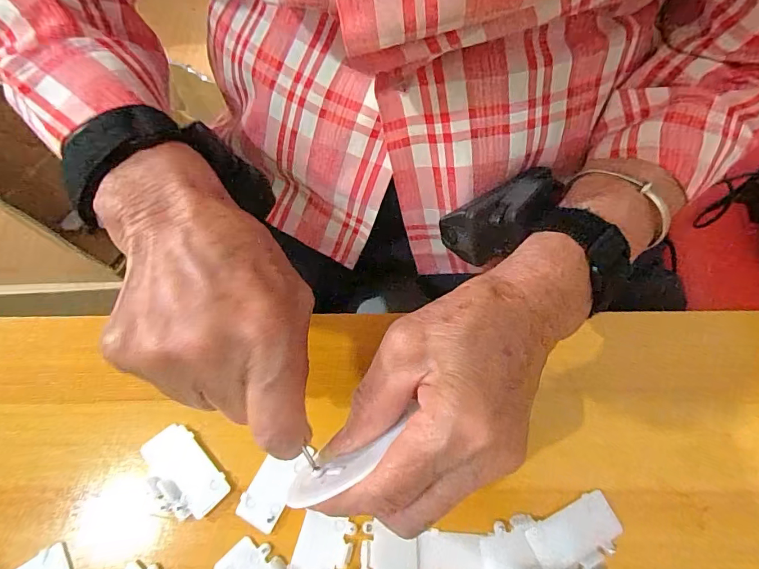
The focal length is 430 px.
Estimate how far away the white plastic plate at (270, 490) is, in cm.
23.5
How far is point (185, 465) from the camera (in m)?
0.232
